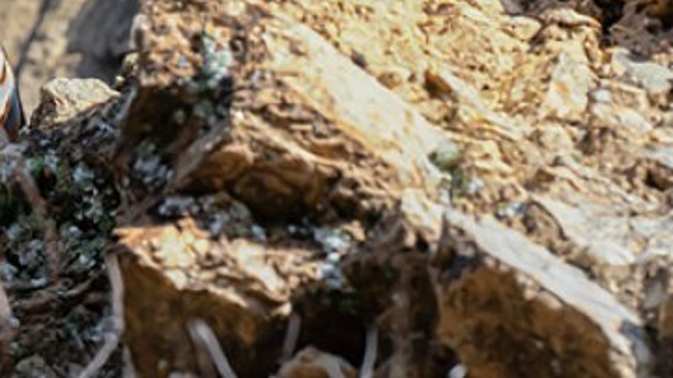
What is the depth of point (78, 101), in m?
7.581
